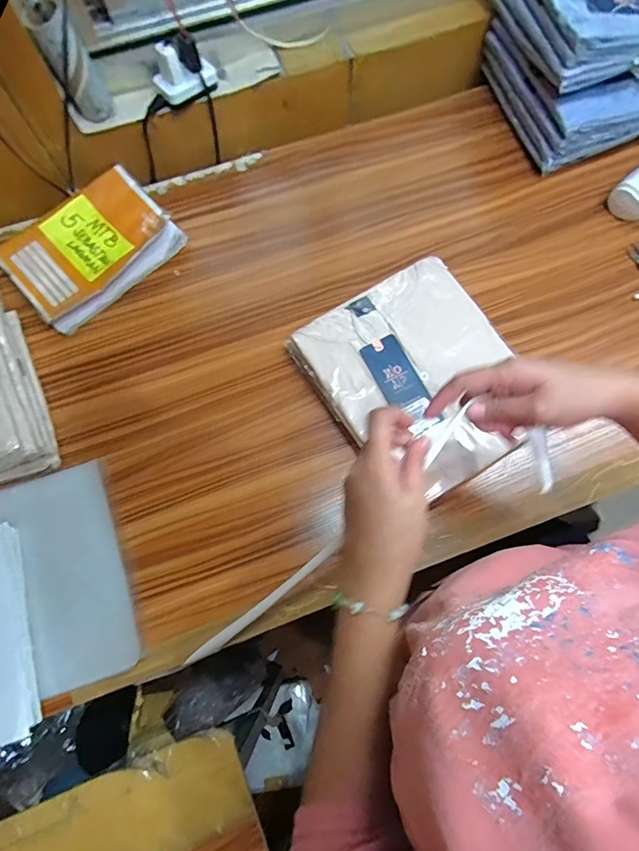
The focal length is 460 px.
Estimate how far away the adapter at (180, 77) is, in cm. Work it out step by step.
Endpoints: (152, 79), (219, 79)
Actual size ~ 8.0 cm
Size in pixels = 219 - 152 = 67 px
Depth = focal length * actual size / size in pixels = 460 * 8.0 / 67 = 54.9 cm
